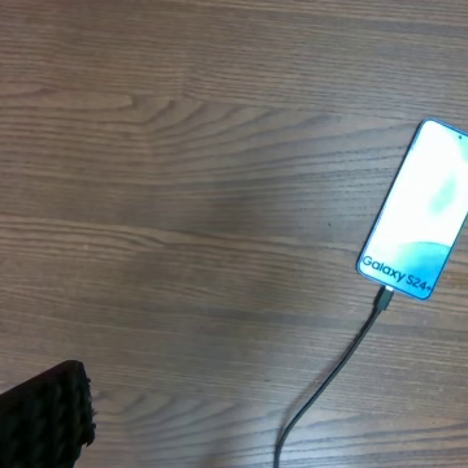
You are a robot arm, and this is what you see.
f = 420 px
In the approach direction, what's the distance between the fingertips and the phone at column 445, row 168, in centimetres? 30.7
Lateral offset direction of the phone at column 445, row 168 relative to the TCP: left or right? right
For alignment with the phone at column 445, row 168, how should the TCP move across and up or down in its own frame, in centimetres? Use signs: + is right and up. [13.9, -4.4]
